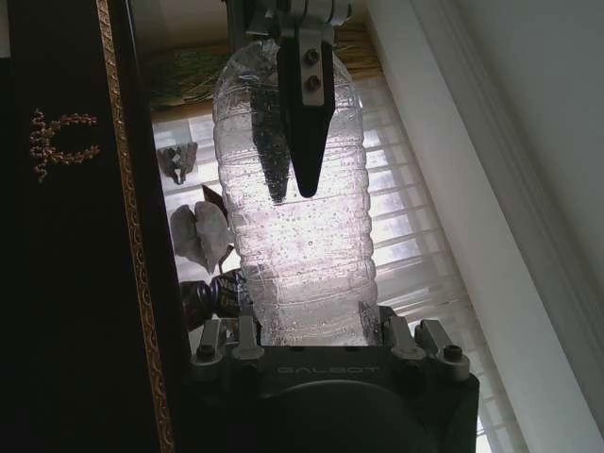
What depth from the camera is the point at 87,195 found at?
1.297 feet

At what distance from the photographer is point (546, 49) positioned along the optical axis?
1.757 metres

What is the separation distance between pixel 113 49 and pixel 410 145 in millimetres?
2854

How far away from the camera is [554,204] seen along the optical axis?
1.907 meters

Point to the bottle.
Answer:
(302, 208)

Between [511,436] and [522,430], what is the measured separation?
7.57 inches

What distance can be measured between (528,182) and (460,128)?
18.88 inches

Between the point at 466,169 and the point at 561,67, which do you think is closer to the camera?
the point at 561,67

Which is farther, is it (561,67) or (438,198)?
(438,198)

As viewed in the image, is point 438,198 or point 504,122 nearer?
point 504,122

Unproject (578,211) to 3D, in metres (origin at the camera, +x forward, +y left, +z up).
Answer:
(1.793, -1.381, 0.086)

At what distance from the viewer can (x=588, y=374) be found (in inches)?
66.33

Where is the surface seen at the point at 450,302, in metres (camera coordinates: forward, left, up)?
(2.692, -1.119, -0.538)

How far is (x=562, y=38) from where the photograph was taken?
65.79 inches

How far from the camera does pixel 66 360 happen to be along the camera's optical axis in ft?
1.112

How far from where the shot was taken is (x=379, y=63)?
3.085 m

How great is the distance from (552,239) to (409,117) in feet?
4.515

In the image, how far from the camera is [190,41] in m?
2.952
